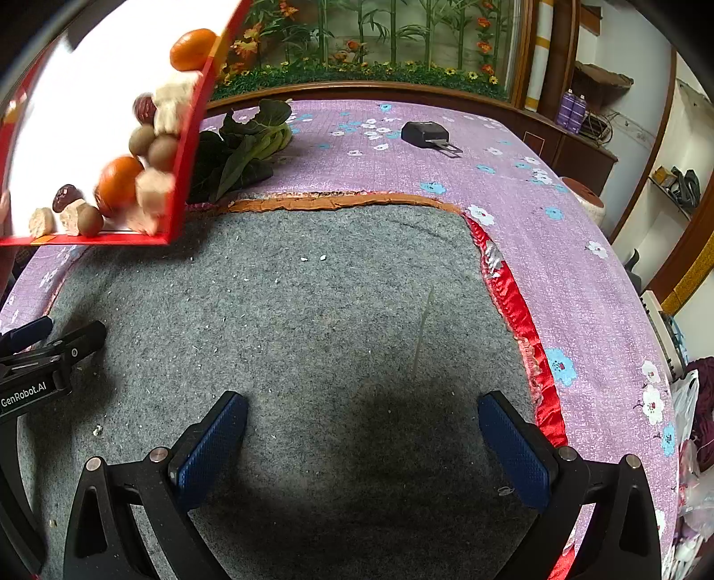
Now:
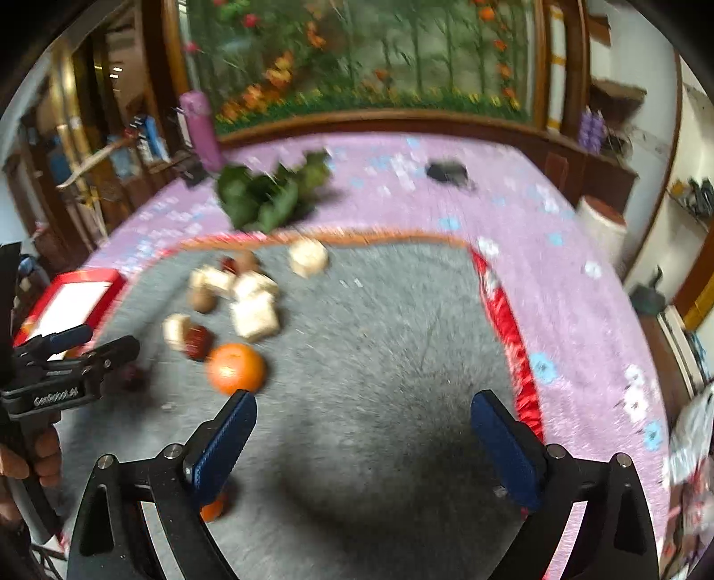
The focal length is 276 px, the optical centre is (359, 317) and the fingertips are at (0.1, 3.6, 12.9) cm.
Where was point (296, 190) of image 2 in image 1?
[251, 151]
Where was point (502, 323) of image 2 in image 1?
[512, 311]
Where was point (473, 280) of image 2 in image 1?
[471, 254]
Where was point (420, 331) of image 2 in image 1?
[408, 322]
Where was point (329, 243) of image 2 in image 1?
[286, 208]
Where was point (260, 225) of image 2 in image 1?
[208, 192]
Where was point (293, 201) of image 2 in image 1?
[246, 163]
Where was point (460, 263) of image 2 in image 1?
[453, 232]
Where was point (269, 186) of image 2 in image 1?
[219, 147]
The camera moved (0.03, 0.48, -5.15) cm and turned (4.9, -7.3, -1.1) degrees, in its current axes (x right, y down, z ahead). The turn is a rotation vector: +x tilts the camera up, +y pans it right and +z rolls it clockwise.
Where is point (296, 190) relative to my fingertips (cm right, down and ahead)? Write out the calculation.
In image 1: (251, 151)
Lens distortion: too large to triangulate
Depth ≈ 25.7 cm
Right of the camera ≈ -6.5 cm
Down from the camera ≈ -13.2 cm
Offset = (right, down, depth) - fingertips = (-6.5, -13.2, 25.7) - (0.1, 3.6, 12.9) = (-6.6, -16.8, 12.8) cm
Would the fingertips close on that exact spot? no
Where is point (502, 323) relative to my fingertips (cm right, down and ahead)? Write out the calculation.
In image 1: (512, 311)
Lens distortion: large, but it has little effect on this depth
Without the rotation = (512, 311) rotated by (-4.9, 7.3, 1.1) degrees = (562, 339)
Parallax in x = 562 - 502 = 60 px
Pixels from centre = 562 - 359 = 203 px
Depth = (focal length · move right - pixels from centre · move ahead) / parallax = (276 · 0.03 - 203 · (-5.15)) / 60 = (8.28 - (-1045.45)) / 60 = 1053.73 / 60 = 17.6 cm
Right of the camera ≈ 10.0 cm
Down from the camera ≈ 0.4 cm
Offset = (right, down, depth) - fingertips = (10.0, 0.4, 17.6) - (0.1, 3.6, 12.9) = (9.9, -3.2, 4.7) cm
Would the fingertips close on that exact spot? no
